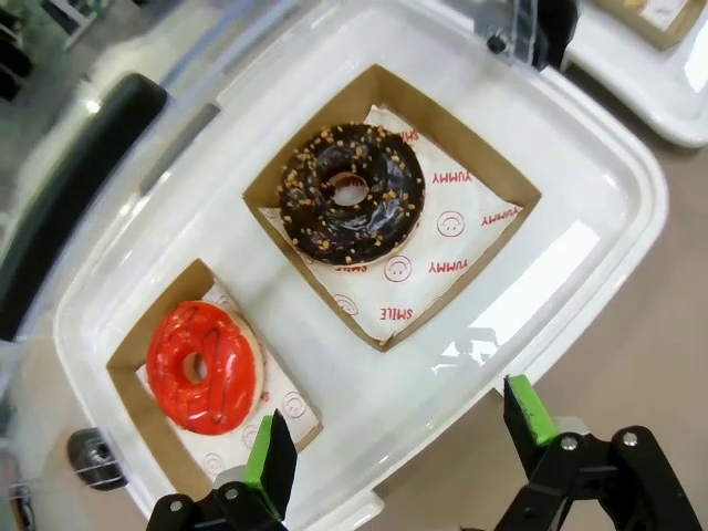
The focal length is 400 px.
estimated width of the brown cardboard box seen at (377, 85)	14.6 centimetres
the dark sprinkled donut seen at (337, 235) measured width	8.8 centimetres
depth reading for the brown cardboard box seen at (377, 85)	25.5 centimetres
